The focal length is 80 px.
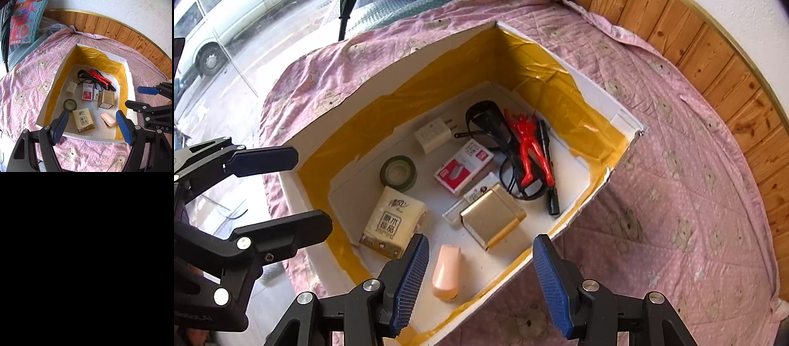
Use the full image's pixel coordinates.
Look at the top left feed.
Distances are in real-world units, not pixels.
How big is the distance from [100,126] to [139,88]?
181 mm

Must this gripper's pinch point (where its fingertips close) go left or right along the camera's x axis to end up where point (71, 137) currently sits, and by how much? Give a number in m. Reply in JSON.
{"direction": "left", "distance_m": 0.037}

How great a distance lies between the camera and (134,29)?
17.48 inches

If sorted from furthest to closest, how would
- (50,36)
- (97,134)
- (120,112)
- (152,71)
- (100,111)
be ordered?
(152,71) > (50,36) > (100,111) > (97,134) > (120,112)

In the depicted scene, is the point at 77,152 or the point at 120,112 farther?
the point at 77,152

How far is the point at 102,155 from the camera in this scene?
19.2 cm

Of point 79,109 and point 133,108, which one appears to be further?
point 79,109

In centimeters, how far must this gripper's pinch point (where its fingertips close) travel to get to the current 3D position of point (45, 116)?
12.1

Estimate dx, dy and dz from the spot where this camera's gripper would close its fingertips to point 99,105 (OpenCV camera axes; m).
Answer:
(0.038, 0.029, 0.153)

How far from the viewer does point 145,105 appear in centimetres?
11.2

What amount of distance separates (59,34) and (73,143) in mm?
630

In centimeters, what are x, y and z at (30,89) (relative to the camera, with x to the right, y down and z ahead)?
(-22.7, 1.2, 27.8)

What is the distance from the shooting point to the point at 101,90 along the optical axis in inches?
13.38

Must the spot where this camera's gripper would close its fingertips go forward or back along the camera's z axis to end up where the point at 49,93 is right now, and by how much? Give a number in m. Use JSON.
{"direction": "forward", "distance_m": 0.040}

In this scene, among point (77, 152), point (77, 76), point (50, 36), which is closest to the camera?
point (77, 152)

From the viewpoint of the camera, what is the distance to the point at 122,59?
30.7 cm

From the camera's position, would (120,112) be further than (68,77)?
No

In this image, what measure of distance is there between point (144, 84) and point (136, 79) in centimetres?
7.5

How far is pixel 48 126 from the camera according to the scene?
0.242 ft

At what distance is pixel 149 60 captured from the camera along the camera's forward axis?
578 millimetres

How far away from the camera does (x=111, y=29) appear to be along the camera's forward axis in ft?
1.691

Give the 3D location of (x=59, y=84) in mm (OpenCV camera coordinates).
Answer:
(-85, -4, 249)

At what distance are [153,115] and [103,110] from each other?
0.686 feet

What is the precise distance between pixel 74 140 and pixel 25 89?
27.3 cm

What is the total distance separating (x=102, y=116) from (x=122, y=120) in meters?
0.180

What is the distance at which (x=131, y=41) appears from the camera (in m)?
0.531

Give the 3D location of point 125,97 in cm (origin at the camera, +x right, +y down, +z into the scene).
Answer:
(13.3, 3.9, 24.6)
